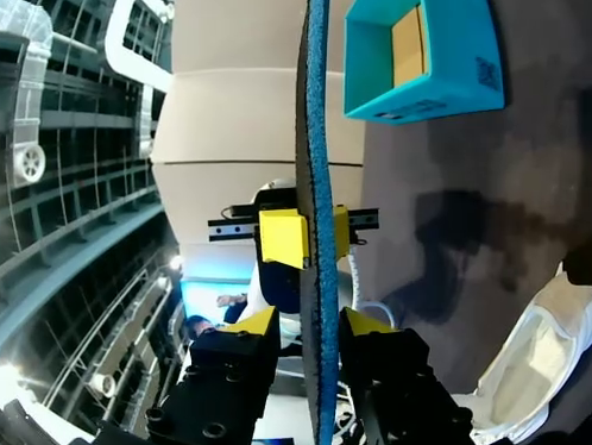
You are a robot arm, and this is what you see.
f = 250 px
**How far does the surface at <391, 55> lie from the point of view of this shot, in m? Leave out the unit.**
0.52

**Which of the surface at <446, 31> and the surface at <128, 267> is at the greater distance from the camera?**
surface at <128, 267>

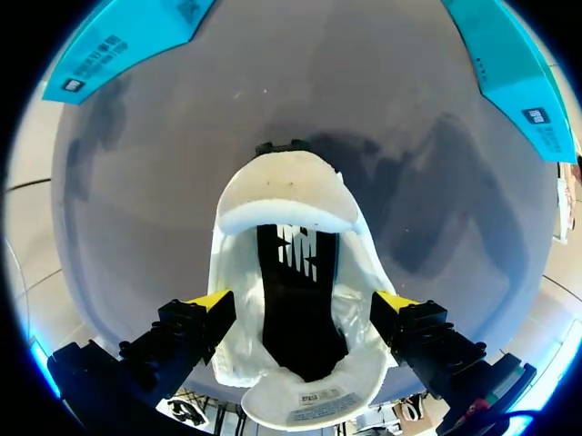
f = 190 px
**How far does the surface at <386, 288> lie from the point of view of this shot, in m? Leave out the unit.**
0.10

